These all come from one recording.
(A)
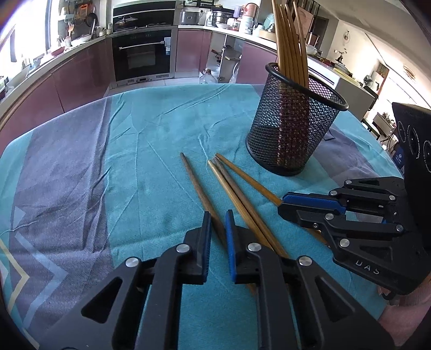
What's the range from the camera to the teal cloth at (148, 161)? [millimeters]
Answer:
142 mm
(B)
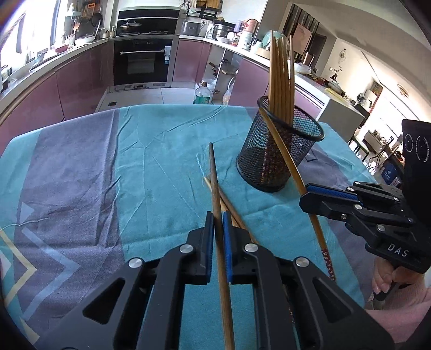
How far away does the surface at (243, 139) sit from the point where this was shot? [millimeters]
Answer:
253 mm
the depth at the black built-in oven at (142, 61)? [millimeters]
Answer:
1476 mm
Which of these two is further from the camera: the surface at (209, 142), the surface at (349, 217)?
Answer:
the surface at (209, 142)
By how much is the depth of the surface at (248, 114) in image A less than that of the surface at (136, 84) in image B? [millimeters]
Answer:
1470 mm
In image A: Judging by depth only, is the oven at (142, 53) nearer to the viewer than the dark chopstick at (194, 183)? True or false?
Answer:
false
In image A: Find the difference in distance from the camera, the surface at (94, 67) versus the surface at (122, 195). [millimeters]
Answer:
872 mm
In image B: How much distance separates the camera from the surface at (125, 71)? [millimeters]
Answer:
1492 mm
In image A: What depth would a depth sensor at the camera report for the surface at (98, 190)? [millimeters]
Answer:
115 mm
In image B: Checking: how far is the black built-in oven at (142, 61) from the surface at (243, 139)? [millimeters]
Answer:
1992 mm
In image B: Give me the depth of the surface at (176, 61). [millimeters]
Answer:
1650 mm
